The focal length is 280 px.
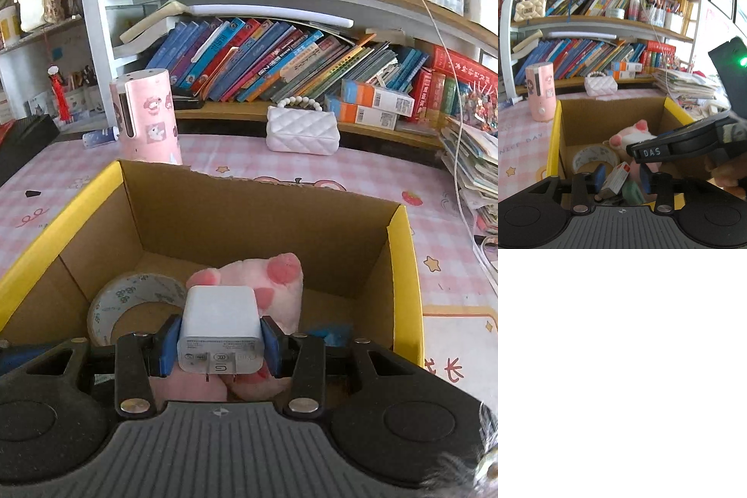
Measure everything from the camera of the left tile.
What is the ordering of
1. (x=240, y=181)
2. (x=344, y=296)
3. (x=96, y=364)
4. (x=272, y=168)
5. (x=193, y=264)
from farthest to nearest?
(x=272, y=168) → (x=193, y=264) → (x=344, y=296) → (x=240, y=181) → (x=96, y=364)

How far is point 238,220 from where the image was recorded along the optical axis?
0.23 m

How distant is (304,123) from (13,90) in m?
0.83

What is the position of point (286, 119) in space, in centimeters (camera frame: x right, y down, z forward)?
(6.7, -22.0, 45.0)

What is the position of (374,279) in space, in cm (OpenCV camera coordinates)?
(10.2, 2.3, 21.4)

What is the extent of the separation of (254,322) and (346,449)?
8.2cm

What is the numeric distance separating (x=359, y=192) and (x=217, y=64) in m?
0.38

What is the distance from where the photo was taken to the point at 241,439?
0.05 meters

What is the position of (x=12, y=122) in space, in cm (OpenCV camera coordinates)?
(-64.4, -36.3, 53.3)

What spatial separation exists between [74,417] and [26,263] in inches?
6.01

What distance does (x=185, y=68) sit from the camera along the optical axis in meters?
0.51

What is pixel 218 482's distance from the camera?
1.40 inches

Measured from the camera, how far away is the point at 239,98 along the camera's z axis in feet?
1.81

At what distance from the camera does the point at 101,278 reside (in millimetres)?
235

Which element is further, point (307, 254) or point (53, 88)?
point (53, 88)

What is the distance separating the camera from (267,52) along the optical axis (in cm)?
47.1

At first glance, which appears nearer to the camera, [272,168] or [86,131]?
[272,168]

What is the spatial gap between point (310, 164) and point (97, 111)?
603 mm

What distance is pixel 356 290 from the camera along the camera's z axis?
0.832 feet

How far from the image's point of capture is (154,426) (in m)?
0.05

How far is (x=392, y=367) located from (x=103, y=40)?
625 millimetres

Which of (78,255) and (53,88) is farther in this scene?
(53,88)

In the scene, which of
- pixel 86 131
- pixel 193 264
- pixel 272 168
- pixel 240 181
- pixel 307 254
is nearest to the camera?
pixel 240 181
